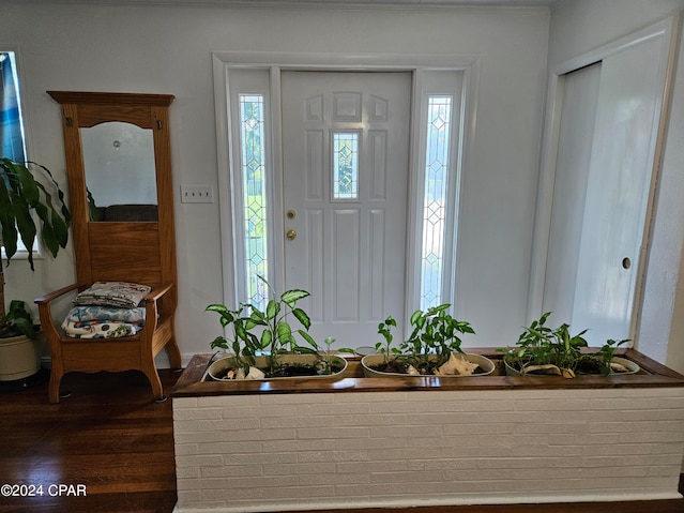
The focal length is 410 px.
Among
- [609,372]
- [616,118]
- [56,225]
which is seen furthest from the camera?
[56,225]

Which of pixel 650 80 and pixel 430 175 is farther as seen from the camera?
pixel 430 175

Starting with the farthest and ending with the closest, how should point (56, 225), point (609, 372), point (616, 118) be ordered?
point (56, 225) → point (616, 118) → point (609, 372)

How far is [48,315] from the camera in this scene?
206cm

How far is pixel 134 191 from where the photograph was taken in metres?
2.41

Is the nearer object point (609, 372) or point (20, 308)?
point (609, 372)

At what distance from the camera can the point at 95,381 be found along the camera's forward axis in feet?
7.93

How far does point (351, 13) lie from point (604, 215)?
5.64 feet

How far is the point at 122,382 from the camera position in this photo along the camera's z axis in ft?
7.90

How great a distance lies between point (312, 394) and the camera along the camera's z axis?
1.28 metres

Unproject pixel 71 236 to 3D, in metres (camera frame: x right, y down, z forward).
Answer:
(-1.61, -0.12, 2.43)

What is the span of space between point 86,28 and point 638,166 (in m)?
2.86

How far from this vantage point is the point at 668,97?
1.58 m

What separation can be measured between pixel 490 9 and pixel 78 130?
8.03ft

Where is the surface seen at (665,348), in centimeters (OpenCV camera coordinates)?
(128, 36, 160)

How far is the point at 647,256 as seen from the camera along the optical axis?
1.68m

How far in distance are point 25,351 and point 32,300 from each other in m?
0.35

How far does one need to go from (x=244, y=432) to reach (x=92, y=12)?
237cm

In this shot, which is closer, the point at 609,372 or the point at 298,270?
the point at 609,372

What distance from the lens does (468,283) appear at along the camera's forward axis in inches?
104

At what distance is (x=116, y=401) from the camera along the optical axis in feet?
7.19

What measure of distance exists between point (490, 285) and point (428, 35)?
61.6 inches

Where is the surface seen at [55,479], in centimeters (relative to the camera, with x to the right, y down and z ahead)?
(-114, 88, 161)
